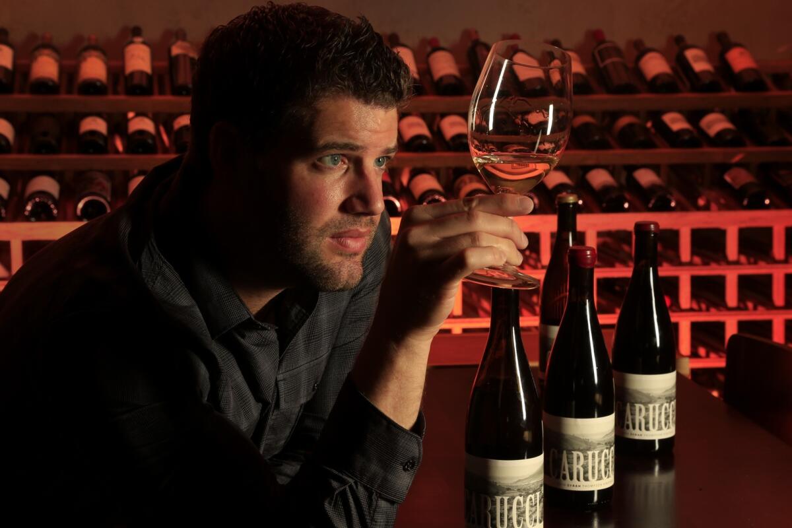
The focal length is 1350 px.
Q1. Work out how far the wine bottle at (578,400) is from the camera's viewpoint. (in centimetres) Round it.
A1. roughly 151 centimetres

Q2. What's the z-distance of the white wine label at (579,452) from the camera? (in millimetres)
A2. roughly 1410 millimetres

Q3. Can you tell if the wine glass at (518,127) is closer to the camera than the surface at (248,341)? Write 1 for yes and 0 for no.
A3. 1

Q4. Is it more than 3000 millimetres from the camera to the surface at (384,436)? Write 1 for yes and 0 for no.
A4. 0

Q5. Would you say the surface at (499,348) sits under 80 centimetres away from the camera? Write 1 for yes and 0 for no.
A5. 0

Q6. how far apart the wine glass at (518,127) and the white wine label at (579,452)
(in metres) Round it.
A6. roughly 0.34 metres

